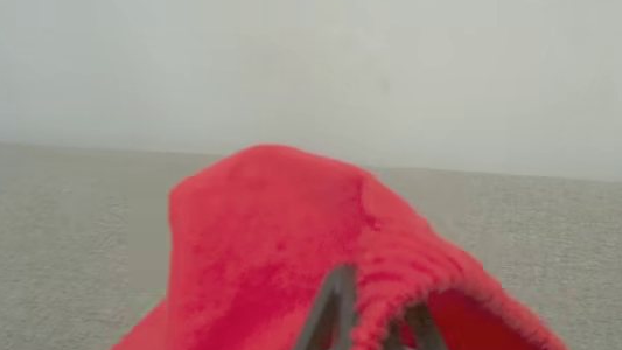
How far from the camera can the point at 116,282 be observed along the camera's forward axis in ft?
0.95

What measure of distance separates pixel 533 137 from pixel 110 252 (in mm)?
355

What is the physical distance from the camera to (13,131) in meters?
0.70

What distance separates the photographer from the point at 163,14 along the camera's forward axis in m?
0.57

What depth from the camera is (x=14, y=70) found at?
66.0 cm

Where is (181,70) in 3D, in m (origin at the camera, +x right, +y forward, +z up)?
(-0.120, 0.587, 0.097)

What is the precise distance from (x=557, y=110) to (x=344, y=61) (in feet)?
0.62

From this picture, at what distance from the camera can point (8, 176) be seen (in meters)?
0.42

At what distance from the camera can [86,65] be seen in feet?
2.04

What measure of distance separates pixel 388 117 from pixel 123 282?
1.016 ft

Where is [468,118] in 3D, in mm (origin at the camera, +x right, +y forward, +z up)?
(140, 503, 51)

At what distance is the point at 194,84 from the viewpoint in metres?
0.59

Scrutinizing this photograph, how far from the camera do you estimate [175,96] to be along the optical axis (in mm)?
602

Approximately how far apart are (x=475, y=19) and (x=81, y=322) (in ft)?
1.20

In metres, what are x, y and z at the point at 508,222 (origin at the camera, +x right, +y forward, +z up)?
(0.109, 0.302, -0.025)

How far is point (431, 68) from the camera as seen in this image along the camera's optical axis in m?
0.50
